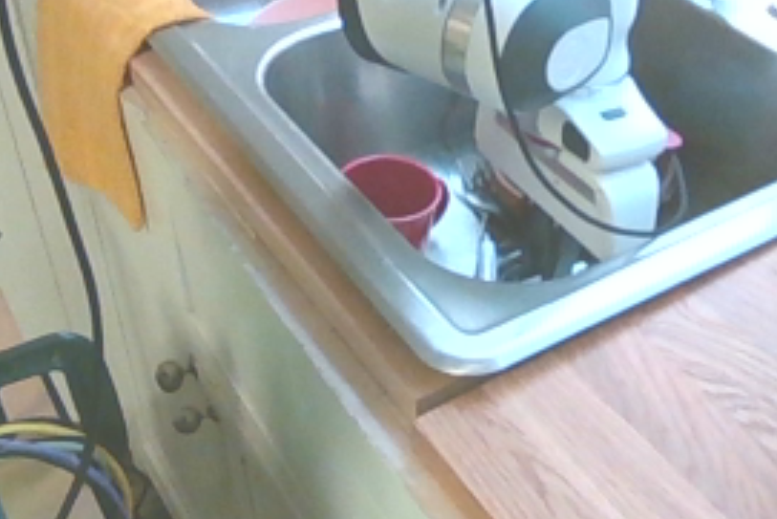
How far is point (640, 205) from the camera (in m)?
0.804
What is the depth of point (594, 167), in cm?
78.4
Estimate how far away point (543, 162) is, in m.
0.870
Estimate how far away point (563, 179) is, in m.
0.850
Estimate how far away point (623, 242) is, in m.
0.809
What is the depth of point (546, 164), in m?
0.868
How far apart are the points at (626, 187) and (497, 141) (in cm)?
16.3
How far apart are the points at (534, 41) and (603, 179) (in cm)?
14.0
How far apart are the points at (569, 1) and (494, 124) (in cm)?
23.4
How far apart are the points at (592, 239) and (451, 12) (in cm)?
21.7
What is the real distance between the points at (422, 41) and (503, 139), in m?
0.204
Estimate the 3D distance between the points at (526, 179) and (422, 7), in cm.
21.9
